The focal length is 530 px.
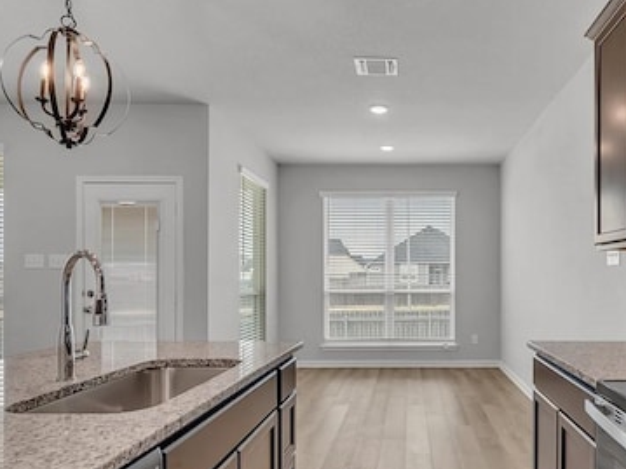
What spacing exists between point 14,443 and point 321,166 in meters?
6.29

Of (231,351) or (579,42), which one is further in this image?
(579,42)

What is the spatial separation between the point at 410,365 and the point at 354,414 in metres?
2.37

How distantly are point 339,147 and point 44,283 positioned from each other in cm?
318

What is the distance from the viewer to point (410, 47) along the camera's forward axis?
3.42 meters

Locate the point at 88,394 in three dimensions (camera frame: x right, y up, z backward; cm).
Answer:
(-73, -54, -189)

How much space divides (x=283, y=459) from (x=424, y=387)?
3.53 meters

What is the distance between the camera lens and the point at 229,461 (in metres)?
1.66

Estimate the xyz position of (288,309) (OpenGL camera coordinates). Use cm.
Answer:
(-28, -101, -719)

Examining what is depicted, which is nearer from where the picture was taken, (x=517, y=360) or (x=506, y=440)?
(x=506, y=440)

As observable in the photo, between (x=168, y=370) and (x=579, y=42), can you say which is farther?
(x=579, y=42)

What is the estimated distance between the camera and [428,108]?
15.3ft

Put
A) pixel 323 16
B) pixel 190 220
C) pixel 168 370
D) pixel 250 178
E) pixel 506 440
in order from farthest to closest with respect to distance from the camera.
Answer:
1. pixel 250 178
2. pixel 190 220
3. pixel 506 440
4. pixel 323 16
5. pixel 168 370

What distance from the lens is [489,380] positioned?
5.80 metres

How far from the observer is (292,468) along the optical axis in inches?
100

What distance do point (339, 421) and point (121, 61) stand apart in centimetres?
316

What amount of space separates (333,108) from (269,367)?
3151 mm

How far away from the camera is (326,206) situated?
23.7 ft

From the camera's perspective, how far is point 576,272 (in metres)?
3.67

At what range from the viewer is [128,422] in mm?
1259

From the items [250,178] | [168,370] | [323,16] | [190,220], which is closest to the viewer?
[168,370]

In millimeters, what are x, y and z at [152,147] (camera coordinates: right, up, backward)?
(-1333, 733, -5024)

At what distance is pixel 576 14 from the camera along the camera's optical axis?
9.24ft
